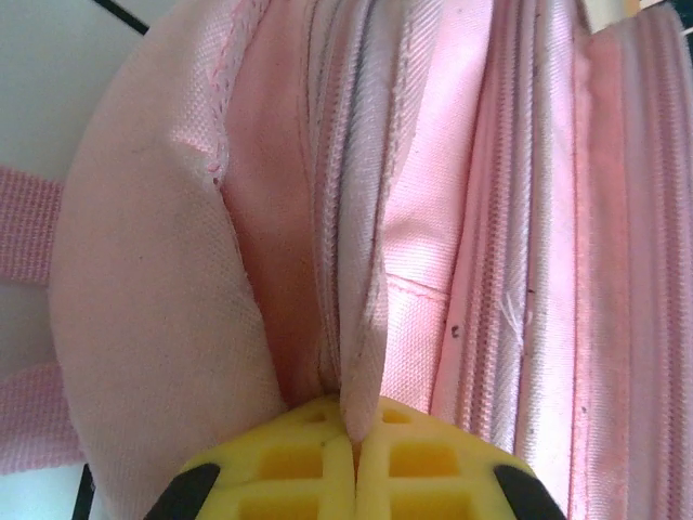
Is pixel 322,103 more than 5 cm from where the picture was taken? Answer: yes
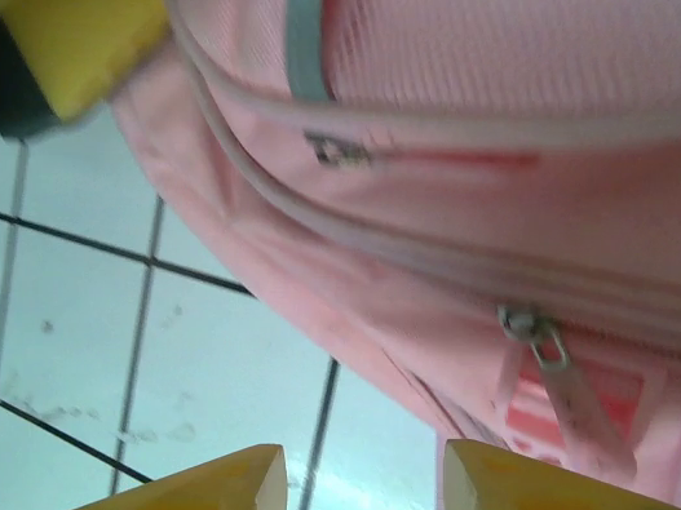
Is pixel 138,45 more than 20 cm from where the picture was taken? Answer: no
